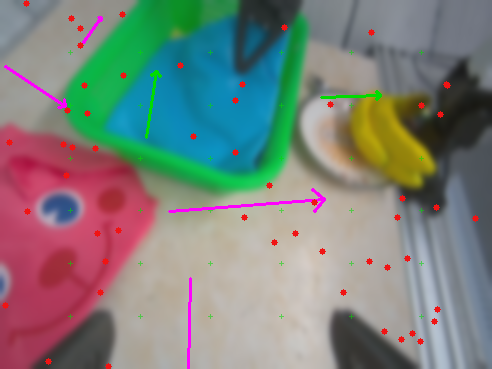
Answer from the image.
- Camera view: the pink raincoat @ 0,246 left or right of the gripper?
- left
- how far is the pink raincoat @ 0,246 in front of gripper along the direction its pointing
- 0.136 meters
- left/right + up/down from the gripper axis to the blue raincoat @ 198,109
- left: 0.020 meters, up: 0.028 meters
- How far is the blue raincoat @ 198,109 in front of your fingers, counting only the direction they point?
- 0.267 meters
